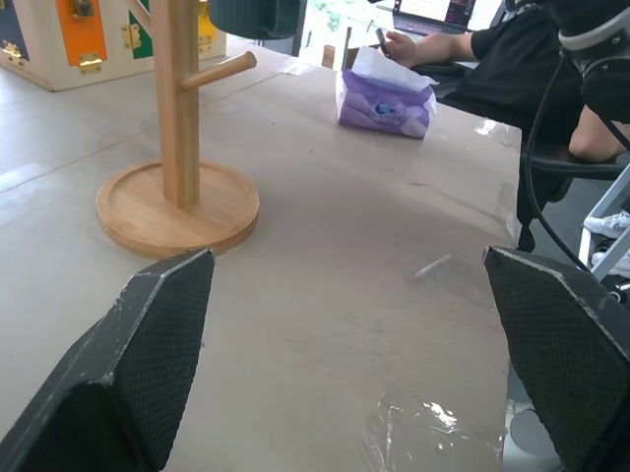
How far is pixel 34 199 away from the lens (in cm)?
29.4

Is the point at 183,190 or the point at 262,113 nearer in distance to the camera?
the point at 183,190

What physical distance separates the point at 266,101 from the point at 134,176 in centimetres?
26.9

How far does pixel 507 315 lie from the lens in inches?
3.57

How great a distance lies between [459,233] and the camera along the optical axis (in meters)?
0.360

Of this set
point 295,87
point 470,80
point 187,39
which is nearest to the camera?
point 187,39

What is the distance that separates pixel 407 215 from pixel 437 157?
16.2 cm

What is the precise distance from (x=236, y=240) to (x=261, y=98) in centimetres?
32.3

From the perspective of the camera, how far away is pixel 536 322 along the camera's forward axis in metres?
0.078

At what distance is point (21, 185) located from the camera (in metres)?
0.304

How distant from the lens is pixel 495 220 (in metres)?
0.390

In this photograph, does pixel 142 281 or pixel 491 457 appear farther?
pixel 491 457

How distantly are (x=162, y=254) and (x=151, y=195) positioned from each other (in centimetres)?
6.6

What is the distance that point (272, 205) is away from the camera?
345 mm

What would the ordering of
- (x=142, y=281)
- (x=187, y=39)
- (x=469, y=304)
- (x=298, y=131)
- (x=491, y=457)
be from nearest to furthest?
(x=142, y=281)
(x=491, y=457)
(x=187, y=39)
(x=469, y=304)
(x=298, y=131)

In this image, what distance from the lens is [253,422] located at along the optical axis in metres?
0.191

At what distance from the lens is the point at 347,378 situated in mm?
222

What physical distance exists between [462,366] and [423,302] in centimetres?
5.3

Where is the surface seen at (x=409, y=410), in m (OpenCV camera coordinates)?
(0.052, 0.095, 0.213)

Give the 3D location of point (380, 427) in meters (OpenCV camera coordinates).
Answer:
(0.034, 0.100, 0.202)

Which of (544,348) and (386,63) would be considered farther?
(386,63)

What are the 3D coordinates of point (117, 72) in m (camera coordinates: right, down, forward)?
(-0.253, -0.213, 0.495)

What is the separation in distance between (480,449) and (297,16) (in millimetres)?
261
